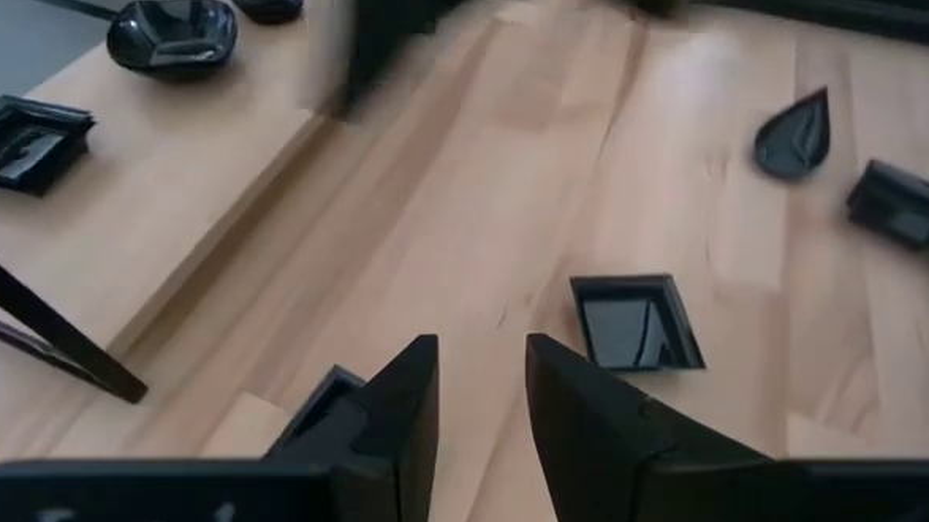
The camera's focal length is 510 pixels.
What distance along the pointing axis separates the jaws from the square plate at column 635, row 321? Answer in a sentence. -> The axial distance from the jaws to the square plate at column 635, row 321 is 17.5 cm.
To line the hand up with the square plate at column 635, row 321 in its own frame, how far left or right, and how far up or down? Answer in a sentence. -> Move the gripper 10.4 cm to the right and 7.4 cm down.
